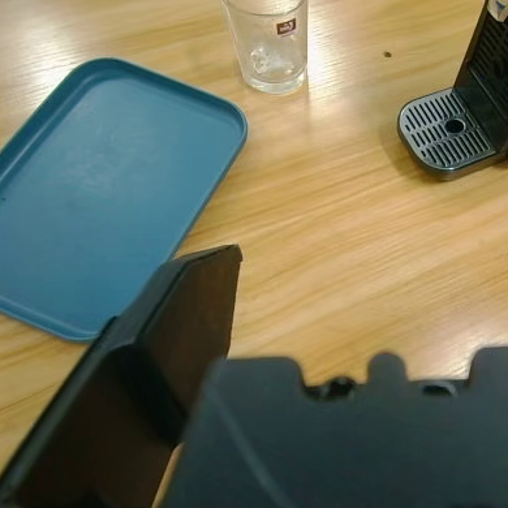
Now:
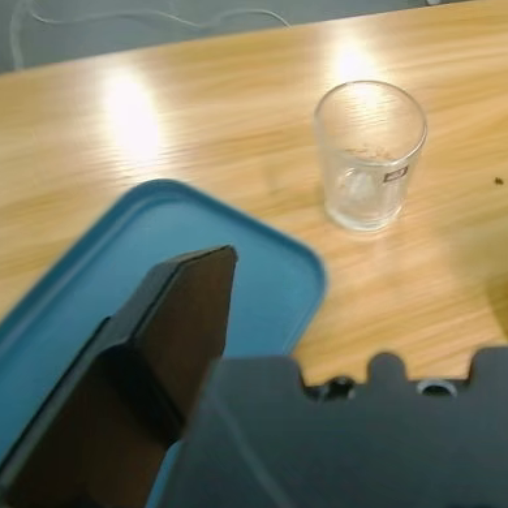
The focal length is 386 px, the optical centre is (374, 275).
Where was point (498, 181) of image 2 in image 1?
[387, 54]
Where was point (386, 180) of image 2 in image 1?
[279, 32]
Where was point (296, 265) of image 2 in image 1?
[222, 120]
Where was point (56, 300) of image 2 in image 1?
[28, 154]
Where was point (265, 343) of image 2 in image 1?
[202, 175]
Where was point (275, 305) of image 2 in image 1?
[208, 149]
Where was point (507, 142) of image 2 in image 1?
[395, 24]
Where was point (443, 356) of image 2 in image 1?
[344, 179]
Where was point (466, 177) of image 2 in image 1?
[361, 52]
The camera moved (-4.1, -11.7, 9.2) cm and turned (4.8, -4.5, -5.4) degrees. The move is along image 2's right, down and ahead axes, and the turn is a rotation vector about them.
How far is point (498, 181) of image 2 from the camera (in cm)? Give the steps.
In image 1: (387, 54)
Lens distortion: small
Without the rotation = (387, 54) rotated by (-4.8, 4.5, 5.4) degrees = (435, 97)
Shift in y = 97 − 181 = -84 px
Pixels from centre = 97 − 275 = -178 px
Depth = (focal length × move down − pixels from centre × move ahead) / shift = (386 × (-11.7) − (-178) × 9.2) / (-84) = (-4516.2 − (-1637.6)) / (-84) = -2878.6 / (-84) = 34.3 cm
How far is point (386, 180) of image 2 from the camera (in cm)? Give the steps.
In image 1: (279, 32)
Lens distortion: small
Without the rotation = (279, 32) rotated by (-4.8, 4.5, 5.4) degrees = (335, 72)
Shift in y = 72 − 180 = -108 px
Pixels from centre = 72 − 275 = -203 px
Depth = (focal length × move down − pixels from centre × move ahead) / shift = (386 × (-11.7) − (-203) × 9.2) / (-108) = (-4516.2 − (-1867.6)) / (-108) = -2648.6 / (-108) = 24.5 cm
